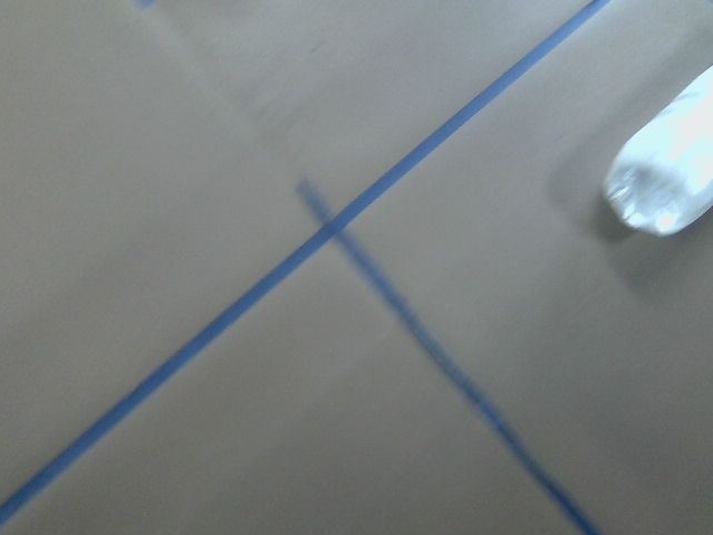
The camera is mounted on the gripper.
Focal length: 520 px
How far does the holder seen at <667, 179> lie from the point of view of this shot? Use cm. Estimated at 40.5 cm.
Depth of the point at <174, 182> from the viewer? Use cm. 35.0 cm.
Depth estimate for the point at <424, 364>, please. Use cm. Looks like 35.9 cm.
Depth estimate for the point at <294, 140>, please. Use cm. I'd estimate 36.8 cm.
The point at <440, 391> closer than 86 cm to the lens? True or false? True
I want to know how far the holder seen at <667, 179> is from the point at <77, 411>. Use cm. Estimated: 45.2 cm.
